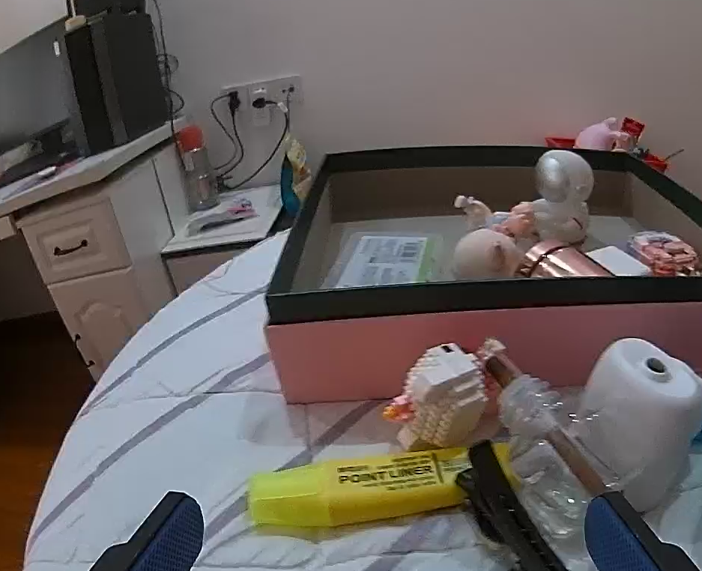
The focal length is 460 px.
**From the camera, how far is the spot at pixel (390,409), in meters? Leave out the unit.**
0.170

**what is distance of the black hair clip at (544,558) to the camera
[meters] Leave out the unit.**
0.114

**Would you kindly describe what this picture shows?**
It shows an indoor scene with an open box and assorted small objects on a white surface with grey stripes, with a desk and wall sockets in the background.

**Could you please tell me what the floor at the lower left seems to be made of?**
It seems to be made of dark reddish-brown wood.

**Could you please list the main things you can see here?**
There is an open box of small items, a yellow highlighter, a block-built toy, a white spool-like object, a black clip, a clear plastic item and white drawers.

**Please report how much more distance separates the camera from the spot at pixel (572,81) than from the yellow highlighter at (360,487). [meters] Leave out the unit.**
1.043

